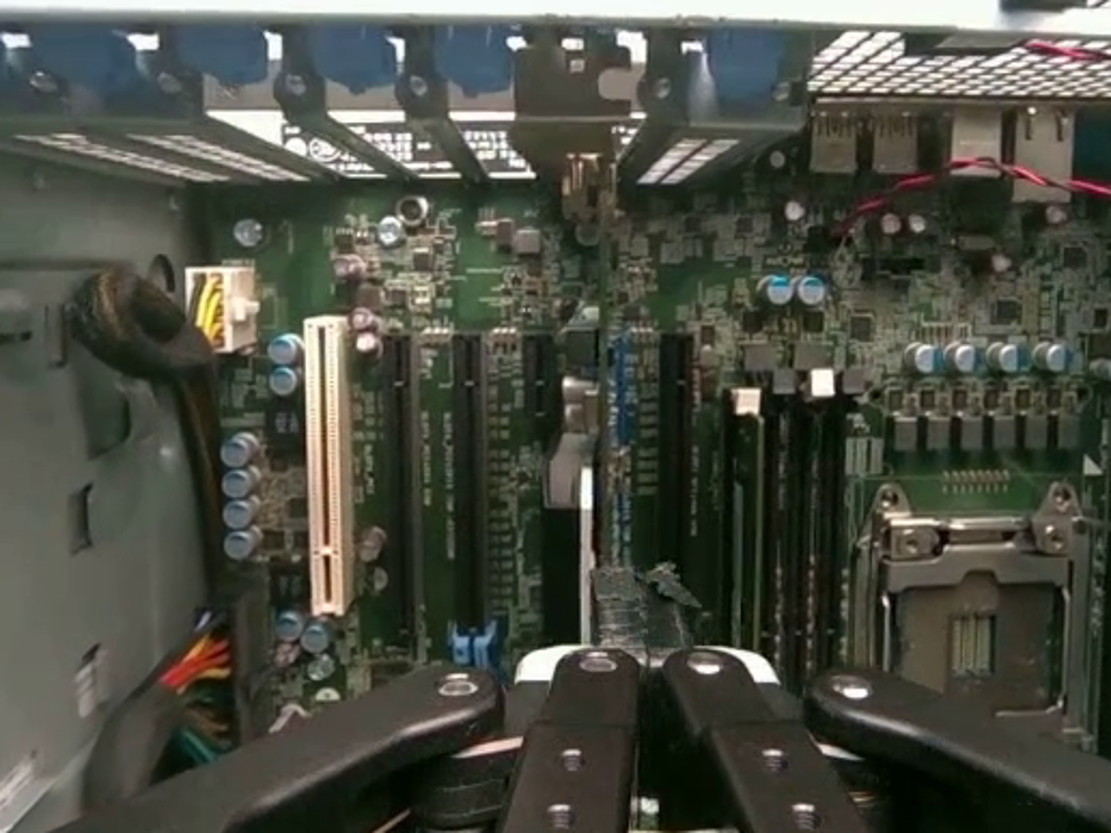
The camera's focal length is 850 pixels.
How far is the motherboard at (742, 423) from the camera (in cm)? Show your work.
Physical span: about 27.3 cm
Opposite edges: (222, 412), (1108, 431)
Apparent span = sqrt((1108 - 222)^2 + (431 - 412)^2) = 886 px
Distance = focal length * physical span / apparent span = 850 * 27.3 / 886 = 26.2 cm
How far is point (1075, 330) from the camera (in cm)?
26.2
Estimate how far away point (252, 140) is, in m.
0.17
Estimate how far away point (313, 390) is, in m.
0.24
